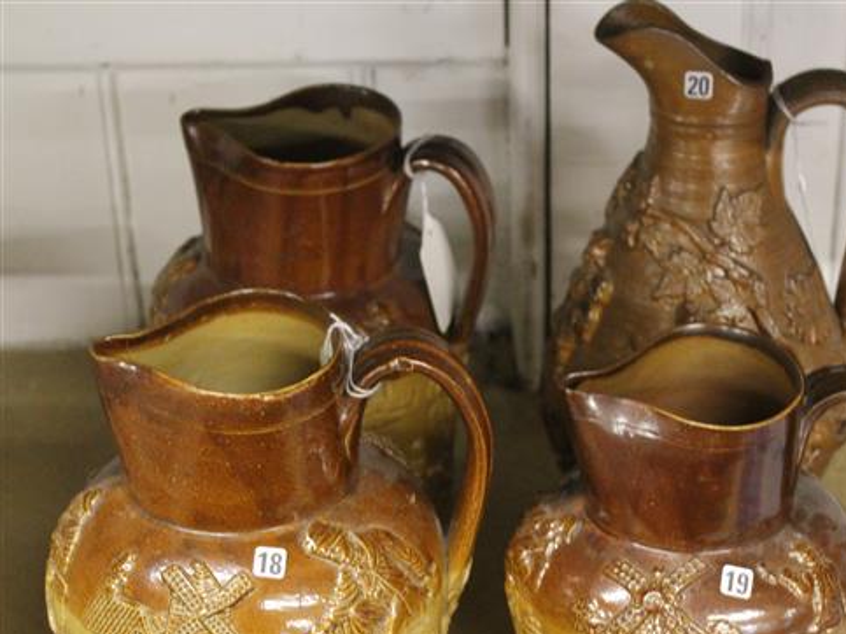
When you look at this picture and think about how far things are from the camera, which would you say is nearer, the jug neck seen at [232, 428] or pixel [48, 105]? the jug neck seen at [232, 428]
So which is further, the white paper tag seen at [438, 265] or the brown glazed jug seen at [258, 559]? the white paper tag
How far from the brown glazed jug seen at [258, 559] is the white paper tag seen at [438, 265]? 20.9 cm
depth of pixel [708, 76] 100.5 cm
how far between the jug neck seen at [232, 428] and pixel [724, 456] 17.6 cm
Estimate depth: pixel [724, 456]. 89.7 cm
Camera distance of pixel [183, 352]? 93.3 cm
